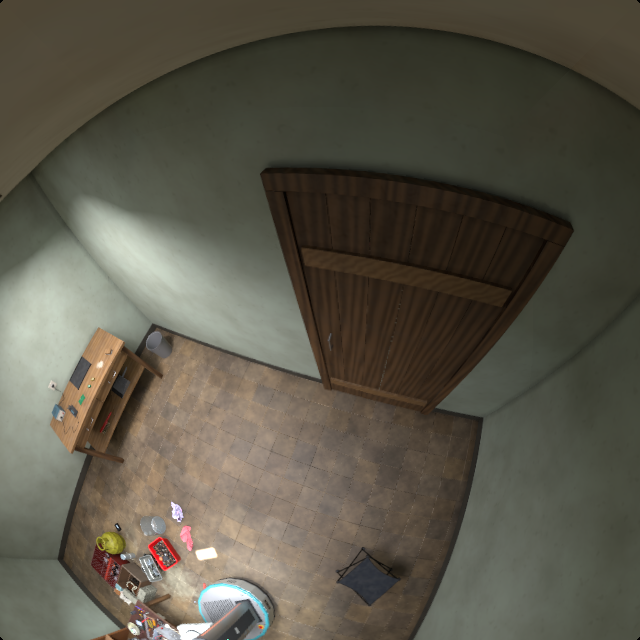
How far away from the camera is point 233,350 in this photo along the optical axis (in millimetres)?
2667

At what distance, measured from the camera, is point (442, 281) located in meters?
0.90

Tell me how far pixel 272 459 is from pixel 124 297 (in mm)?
2408

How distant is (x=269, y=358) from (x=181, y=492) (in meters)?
1.64

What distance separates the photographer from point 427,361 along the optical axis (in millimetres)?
1455

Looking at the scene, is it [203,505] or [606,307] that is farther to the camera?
[203,505]

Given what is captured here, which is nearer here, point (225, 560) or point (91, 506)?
point (225, 560)

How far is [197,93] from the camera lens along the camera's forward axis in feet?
1.95

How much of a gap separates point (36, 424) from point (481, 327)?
3.75 meters

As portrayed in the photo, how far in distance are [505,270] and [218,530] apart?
9.151 ft

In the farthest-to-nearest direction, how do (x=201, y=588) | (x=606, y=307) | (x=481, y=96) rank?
(x=201, y=588) → (x=606, y=307) → (x=481, y=96)

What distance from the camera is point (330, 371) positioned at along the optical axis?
6.844 feet

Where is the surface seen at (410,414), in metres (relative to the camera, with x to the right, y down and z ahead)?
(0.817, 0.854, 2.260)

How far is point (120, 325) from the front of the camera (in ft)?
8.48

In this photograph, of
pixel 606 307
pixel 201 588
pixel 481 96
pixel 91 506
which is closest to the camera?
pixel 481 96

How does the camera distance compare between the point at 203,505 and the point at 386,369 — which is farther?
the point at 203,505

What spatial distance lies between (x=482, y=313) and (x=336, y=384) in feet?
5.08

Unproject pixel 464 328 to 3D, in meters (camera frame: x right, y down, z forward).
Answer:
(0.647, 0.038, 1.099)

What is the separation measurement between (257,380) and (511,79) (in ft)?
9.11

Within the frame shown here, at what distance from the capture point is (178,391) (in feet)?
8.63

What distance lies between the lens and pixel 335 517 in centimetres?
184.2

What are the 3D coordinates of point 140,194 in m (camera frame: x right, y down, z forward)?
(-0.930, -0.650, 1.088)

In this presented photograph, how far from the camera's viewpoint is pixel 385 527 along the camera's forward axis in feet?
5.71
